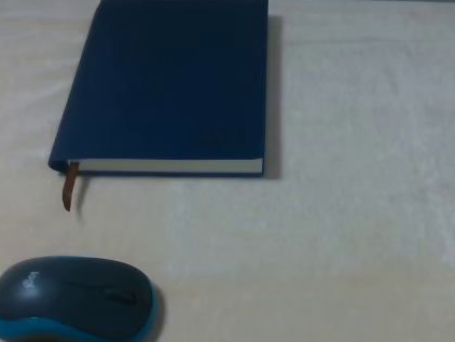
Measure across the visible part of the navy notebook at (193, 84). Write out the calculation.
Physical size ≈ 15.6 cm
Endpoints: (73, 82), (266, 86)
Size in the image = sqrt((266 - 73)^2 + (86 - 82)^2) = 193 px
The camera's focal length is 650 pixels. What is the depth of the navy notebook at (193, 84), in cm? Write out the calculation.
Depth = focal length * physical size / size in the image = 650 * 15.6 / 193 = 52.5 cm
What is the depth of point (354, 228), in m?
0.47
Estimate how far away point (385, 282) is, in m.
0.44
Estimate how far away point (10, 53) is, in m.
0.57
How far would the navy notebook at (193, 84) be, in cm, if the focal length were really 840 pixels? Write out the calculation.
Depth = focal length * physical size / size in the image = 840 * 15.6 / 193 = 67.9 cm
